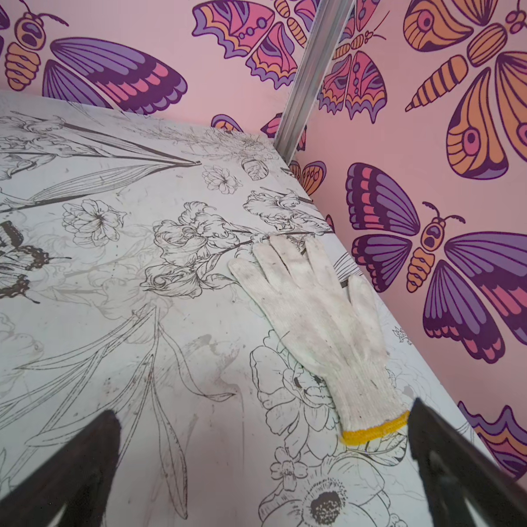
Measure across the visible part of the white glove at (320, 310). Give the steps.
Physical size ≈ 21.6 cm
Edges: (271, 236), (398, 428)
Apparent size = √((398 − 271)² + (428 − 236)²) = 230 px
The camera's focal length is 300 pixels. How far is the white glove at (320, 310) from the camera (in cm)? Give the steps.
Distance = focal length × physical size / apparent size = 300 × 21.6 / 230 = 28.2 cm
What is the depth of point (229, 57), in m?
0.46
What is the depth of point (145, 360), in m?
0.21
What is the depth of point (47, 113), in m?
0.38
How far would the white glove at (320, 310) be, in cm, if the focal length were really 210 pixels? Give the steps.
Distance = focal length × physical size / apparent size = 210 × 21.6 / 230 = 19.7 cm
